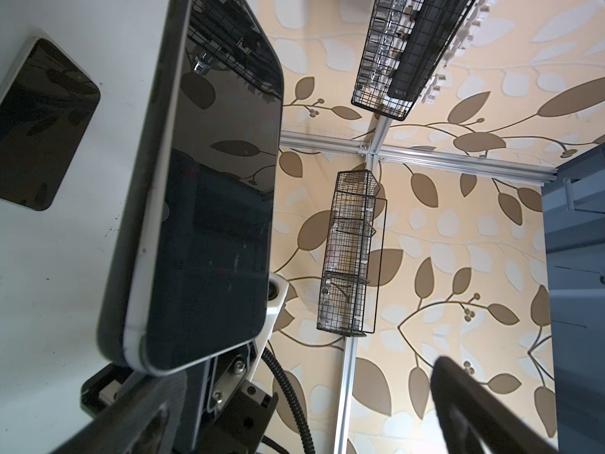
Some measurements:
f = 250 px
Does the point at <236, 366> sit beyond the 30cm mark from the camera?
No
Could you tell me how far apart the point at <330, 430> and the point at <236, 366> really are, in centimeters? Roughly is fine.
About 63cm
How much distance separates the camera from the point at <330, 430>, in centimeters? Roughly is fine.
About 64cm
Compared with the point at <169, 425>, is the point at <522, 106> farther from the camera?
Yes
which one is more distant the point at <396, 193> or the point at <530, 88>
The point at <396, 193>
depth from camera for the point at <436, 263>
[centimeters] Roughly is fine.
About 71cm
